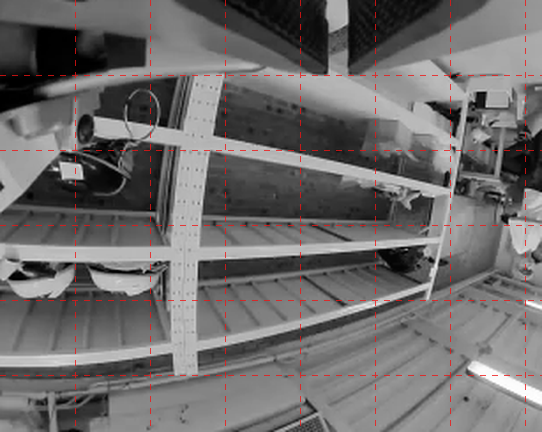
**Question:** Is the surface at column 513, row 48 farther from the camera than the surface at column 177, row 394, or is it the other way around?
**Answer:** surface at column 177, row 394

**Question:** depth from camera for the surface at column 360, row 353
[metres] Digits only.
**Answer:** 2.69

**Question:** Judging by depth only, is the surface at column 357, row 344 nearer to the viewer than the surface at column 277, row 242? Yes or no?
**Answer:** No

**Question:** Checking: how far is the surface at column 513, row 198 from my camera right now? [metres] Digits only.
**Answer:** 2.28

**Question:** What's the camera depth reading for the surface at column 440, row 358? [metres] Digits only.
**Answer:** 2.48

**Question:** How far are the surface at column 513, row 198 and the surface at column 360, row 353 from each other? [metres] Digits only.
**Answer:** 2.59

